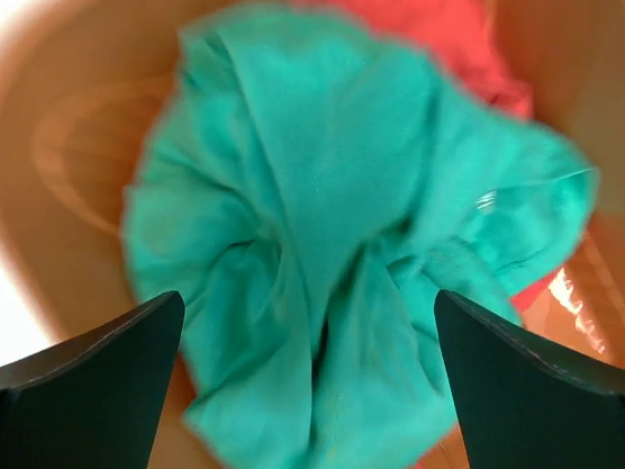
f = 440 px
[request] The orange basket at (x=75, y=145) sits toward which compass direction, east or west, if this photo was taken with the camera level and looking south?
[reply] East
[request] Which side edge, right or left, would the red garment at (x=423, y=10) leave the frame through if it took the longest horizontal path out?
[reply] Left
